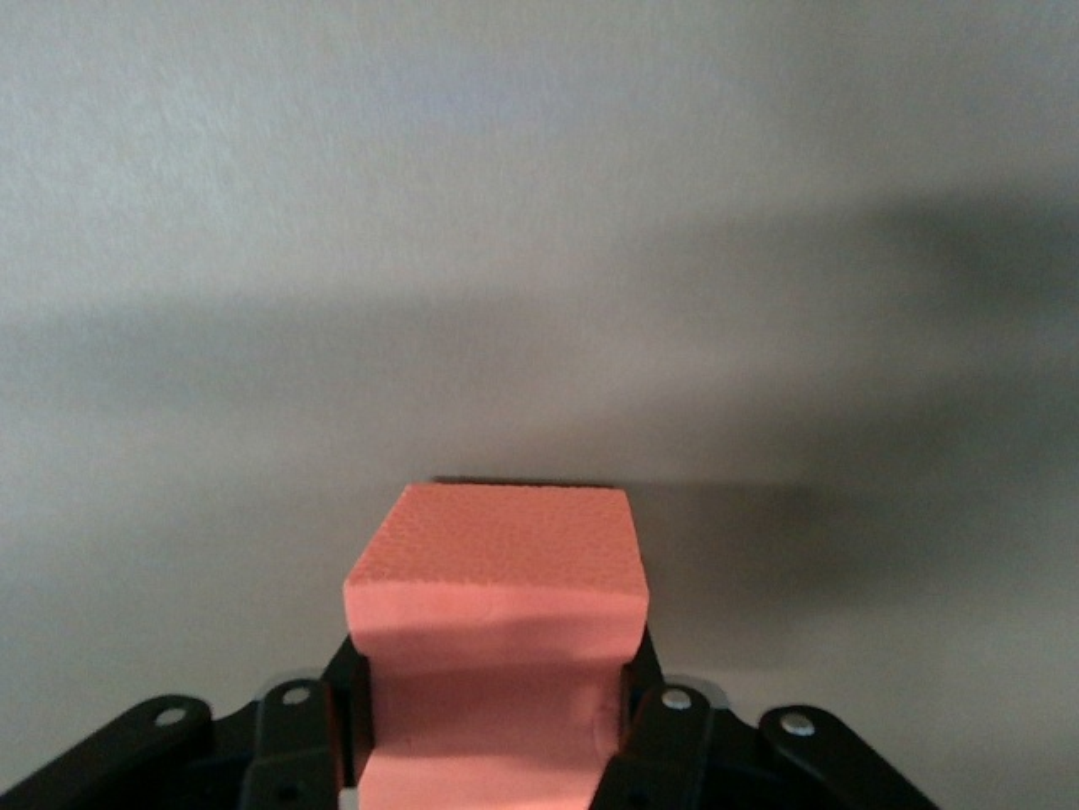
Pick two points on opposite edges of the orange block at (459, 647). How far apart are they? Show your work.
Actual size ≈ 5.6 cm
Edge pixels: (356, 647), (636, 647)
Size in pixels = 636 - 356 = 280 px
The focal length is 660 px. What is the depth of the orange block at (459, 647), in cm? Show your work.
Depth = focal length * actual size / size in pixels = 660 * 5.6 / 280 = 13.2 cm
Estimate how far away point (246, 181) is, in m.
0.158
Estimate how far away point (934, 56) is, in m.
0.143
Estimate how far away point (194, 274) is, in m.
0.166
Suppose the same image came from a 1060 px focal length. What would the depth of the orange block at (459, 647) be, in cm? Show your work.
Depth = focal length * actual size / size in pixels = 1060 * 5.6 / 280 = 21.2 cm
